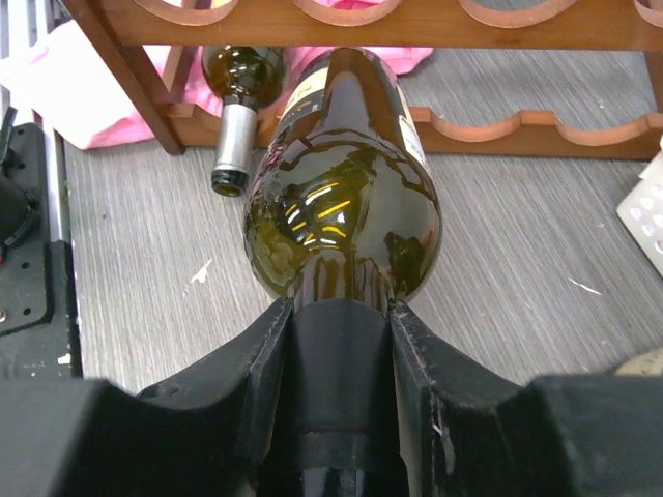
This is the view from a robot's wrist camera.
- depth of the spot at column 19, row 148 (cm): 41.2
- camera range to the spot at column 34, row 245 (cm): 36.8
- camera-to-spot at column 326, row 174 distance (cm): 15.0
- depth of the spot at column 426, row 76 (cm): 42.2
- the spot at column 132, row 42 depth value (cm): 29.6
